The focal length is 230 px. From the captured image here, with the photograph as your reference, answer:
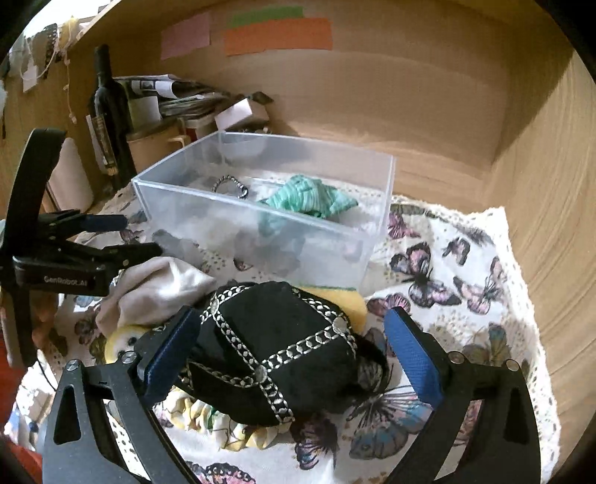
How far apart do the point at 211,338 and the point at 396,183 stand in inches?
15.54

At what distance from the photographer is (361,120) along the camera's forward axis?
0.335 metres

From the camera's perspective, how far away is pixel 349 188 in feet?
0.998

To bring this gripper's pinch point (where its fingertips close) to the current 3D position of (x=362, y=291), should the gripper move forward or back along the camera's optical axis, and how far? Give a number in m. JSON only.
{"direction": "forward", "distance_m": 0.055}

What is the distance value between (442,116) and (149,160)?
0.465 meters

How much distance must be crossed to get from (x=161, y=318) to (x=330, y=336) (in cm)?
10.6

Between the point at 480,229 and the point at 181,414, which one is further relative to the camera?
the point at 480,229

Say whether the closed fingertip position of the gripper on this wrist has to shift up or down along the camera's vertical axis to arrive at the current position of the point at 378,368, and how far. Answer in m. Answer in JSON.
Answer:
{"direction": "down", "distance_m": 0.045}

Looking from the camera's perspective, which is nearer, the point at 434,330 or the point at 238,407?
the point at 238,407

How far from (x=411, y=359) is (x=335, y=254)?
90 millimetres

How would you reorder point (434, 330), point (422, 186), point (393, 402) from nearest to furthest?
point (393, 402) < point (434, 330) < point (422, 186)

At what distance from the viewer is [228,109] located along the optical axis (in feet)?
1.060

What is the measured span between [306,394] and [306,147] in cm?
26.5

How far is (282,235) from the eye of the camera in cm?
16.3

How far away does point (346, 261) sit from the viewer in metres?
0.154

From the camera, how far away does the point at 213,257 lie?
0.220m

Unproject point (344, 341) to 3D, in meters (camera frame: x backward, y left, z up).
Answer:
(-0.103, -0.025, -0.046)

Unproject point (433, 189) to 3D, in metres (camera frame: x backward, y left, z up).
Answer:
(-0.359, -0.263, 0.107)

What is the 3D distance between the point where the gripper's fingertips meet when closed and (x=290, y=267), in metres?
0.062

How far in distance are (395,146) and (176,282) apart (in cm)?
38.3

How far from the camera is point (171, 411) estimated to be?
0.326 feet

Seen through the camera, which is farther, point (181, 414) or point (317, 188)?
point (317, 188)

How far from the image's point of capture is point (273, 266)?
198 millimetres

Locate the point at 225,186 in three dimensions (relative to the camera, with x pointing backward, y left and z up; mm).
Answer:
(-320, 97, 89)

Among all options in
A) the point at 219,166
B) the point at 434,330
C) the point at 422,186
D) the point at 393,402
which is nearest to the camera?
the point at 393,402

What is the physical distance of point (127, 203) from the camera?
0.310m

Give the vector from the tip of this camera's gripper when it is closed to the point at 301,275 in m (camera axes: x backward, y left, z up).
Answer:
(-0.061, -0.007, 0.013)
